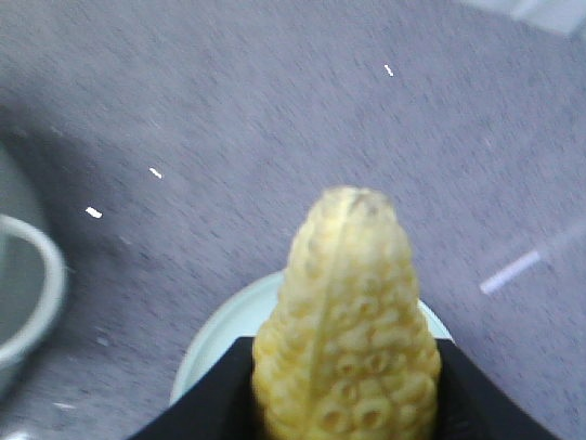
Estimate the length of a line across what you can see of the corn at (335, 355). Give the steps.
Actual size ≈ 3.6 cm
Opposite edges: (253, 351), (439, 361)
Size in pixels = √((439 - 253)² + (361 - 351)²) = 186 px
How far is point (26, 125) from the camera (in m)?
0.393
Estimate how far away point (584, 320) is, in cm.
45.0
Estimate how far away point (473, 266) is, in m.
0.441
